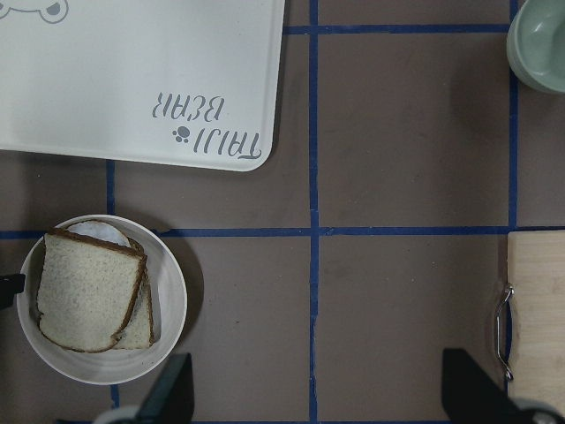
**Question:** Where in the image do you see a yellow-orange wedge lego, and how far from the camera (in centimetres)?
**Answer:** I can't tell, because I don't see any yellow-orange wedge lego.

**Question:** Left or right: which way must the jaws travel to line up with the plate seen at (x=169, y=292)? Reply in plain English.
**Answer:** The plate seen at (x=169, y=292) lies to the gripper's left.

